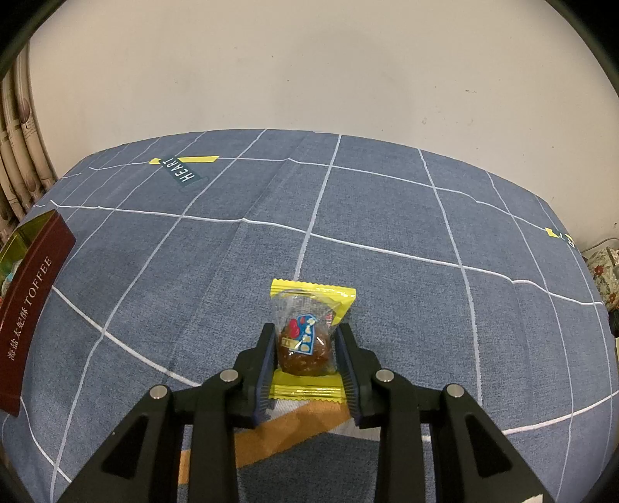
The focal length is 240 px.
Q: What depth would a depth sensor at the camera report for point (472, 144) (centimeters)? A rough figure will do.
A: 27
Q: So how far away from us is point (154, 336) in this picture (centimeters)? A rough figure will do.
A: 12
Q: What's the length of the vector from point (256, 65) to point (397, 152) (centimeters)? A rough figure will do.
A: 26
